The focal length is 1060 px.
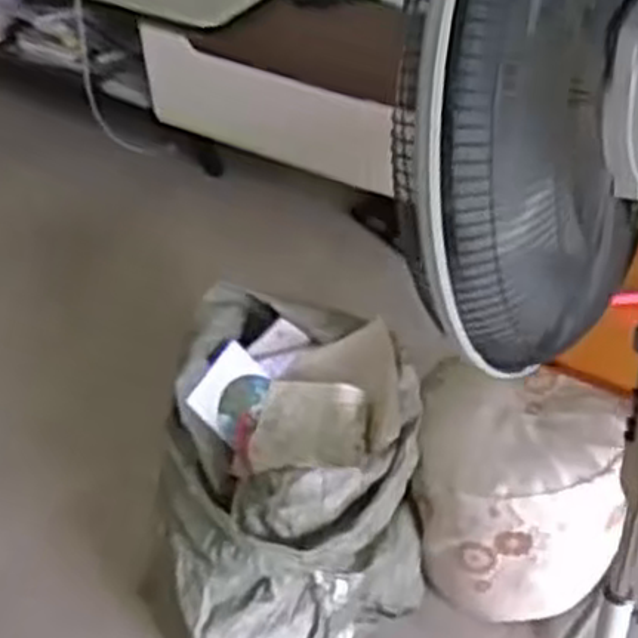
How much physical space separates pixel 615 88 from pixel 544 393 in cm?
98.7

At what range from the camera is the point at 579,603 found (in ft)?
5.39

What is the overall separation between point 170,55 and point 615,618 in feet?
6.51

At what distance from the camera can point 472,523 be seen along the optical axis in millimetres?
1581

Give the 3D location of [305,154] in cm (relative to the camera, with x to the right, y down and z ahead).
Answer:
(-3.5, -45.0, 293.4)

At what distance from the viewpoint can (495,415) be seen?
160.8 cm

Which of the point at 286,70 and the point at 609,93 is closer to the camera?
the point at 609,93

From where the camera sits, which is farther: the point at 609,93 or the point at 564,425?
the point at 564,425

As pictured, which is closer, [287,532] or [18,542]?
[287,532]

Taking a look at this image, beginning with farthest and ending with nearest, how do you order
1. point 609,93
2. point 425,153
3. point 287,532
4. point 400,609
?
point 400,609, point 287,532, point 609,93, point 425,153

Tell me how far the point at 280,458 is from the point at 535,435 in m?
0.42

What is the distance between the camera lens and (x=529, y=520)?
1554mm

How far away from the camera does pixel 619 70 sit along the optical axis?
2.417 feet

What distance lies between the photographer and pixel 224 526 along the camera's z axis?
4.911 feet

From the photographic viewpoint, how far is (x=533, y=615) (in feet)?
5.52

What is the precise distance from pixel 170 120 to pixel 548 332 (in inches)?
82.00

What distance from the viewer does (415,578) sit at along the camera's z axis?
170.7 cm

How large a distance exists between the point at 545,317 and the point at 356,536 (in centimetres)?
68.1

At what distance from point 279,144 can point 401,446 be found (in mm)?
1520

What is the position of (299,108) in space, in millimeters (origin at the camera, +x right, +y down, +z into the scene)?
(-50, -561, 2861)

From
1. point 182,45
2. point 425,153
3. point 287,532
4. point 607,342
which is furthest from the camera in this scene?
point 182,45

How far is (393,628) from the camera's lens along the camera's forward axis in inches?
66.39

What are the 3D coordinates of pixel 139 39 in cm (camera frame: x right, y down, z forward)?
(-45.2, -70.8, 274.5)
